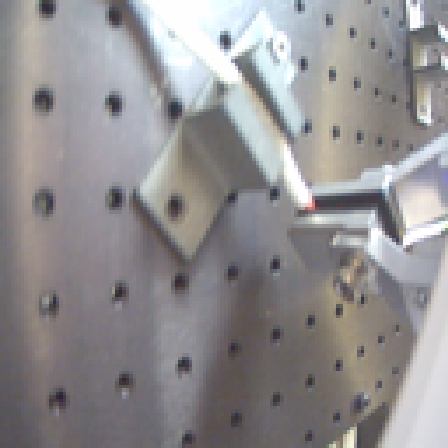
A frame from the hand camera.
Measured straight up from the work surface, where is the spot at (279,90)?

approx. 2.9 centimeters

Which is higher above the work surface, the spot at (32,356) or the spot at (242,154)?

the spot at (242,154)

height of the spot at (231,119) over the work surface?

approx. 2.8 centimeters

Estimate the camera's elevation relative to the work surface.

approx. 12.2 centimeters

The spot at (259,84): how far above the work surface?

approx. 2.5 centimeters

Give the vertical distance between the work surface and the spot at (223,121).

approx. 2.3 centimeters

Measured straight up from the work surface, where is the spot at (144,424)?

approx. 0.0 centimeters

